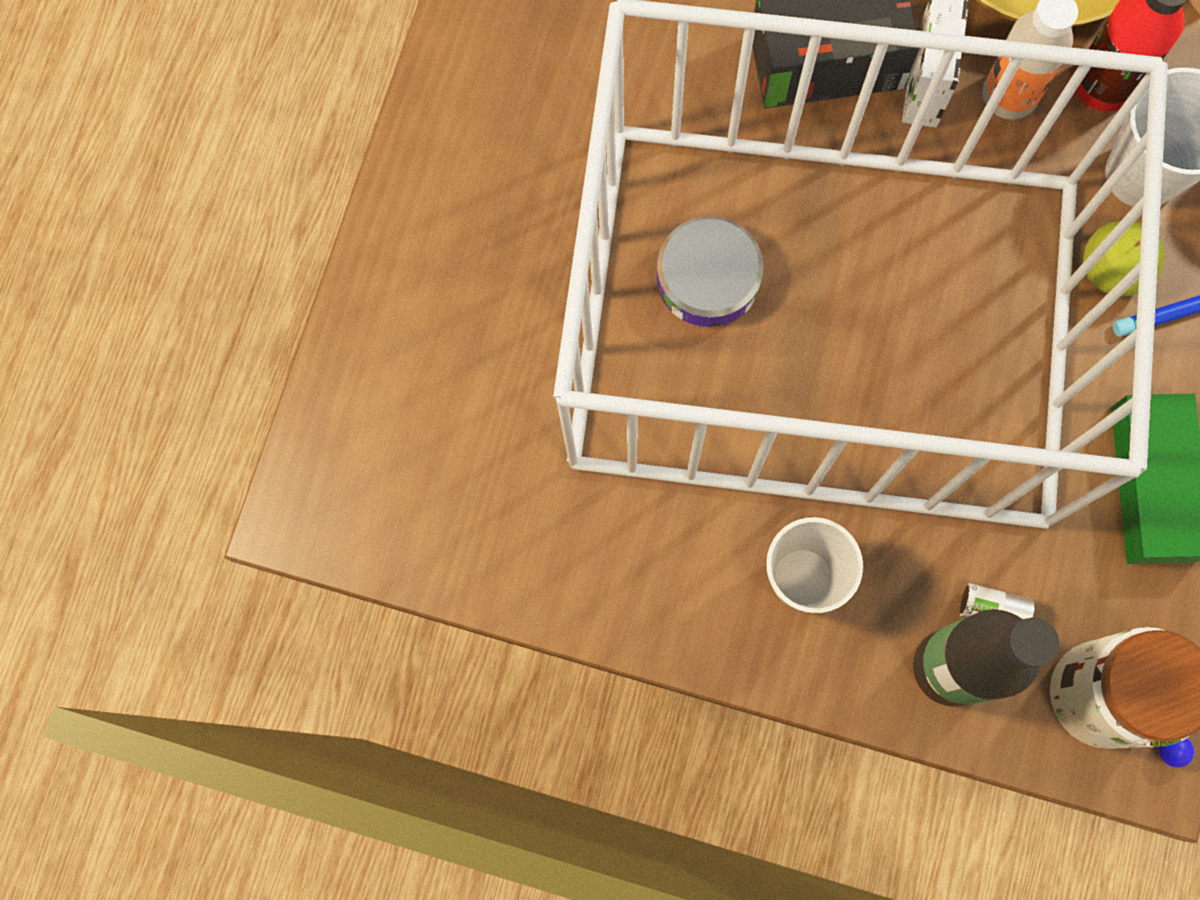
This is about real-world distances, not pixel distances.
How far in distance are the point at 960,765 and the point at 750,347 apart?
0.365 m

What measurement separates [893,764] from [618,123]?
3.646 feet

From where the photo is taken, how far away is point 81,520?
2.045 meters

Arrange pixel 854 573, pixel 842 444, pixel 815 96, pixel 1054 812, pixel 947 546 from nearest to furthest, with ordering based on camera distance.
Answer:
1. pixel 842 444
2. pixel 854 573
3. pixel 947 546
4. pixel 815 96
5. pixel 1054 812

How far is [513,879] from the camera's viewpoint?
0.886 metres

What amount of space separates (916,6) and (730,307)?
0.328 m

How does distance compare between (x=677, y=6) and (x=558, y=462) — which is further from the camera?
(x=558, y=462)

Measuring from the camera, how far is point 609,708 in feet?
6.470

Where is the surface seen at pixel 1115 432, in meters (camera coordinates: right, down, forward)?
(0.409, -0.014, 1.135)

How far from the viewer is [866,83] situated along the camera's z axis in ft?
3.457

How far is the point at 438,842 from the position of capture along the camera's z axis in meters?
0.892

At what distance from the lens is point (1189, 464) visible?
1095 mm

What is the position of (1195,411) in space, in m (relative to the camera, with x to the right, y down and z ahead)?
(0.460, -0.030, 1.103)

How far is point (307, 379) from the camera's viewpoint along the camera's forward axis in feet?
3.816

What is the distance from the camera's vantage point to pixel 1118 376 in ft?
3.771

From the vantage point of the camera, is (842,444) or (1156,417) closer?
(842,444)

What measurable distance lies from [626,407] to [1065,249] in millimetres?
449
